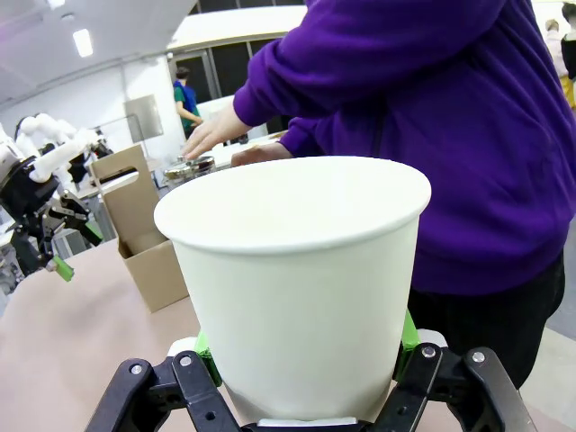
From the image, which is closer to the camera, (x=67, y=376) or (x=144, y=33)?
(x=67, y=376)

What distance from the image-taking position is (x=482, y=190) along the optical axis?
25.7cm

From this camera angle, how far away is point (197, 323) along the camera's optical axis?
0.393 metres

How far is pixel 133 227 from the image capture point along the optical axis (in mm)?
466

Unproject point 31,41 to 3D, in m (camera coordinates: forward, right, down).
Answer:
(2.420, -2.872, -2.026)

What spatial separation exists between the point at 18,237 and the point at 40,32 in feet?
12.098

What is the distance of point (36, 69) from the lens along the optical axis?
11.108 ft

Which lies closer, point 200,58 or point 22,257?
point 22,257

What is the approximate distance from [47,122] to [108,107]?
13.770 ft

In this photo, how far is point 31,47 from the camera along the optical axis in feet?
8.421

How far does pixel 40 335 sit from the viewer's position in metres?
0.413

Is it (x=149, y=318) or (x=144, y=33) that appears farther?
(x=144, y=33)

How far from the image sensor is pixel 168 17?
3688 millimetres

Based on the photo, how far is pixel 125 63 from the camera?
200.68 inches

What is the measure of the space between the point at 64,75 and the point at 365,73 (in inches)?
247.06

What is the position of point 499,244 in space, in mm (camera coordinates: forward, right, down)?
(259, 194, 20)

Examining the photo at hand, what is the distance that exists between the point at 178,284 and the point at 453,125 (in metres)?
0.396

